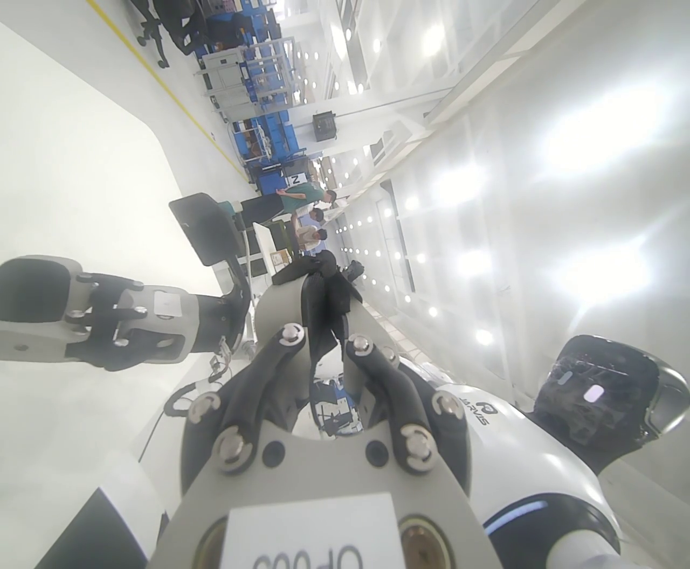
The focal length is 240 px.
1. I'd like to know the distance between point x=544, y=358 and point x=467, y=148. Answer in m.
approx. 3.162 m
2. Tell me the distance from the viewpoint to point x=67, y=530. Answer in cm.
approx. 23.0 cm
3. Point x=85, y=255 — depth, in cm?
approx. 32.1 cm
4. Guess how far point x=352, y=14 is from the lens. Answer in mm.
approx. 4886 mm
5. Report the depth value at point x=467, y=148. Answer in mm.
approx. 3476 mm
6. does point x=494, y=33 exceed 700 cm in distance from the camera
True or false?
false
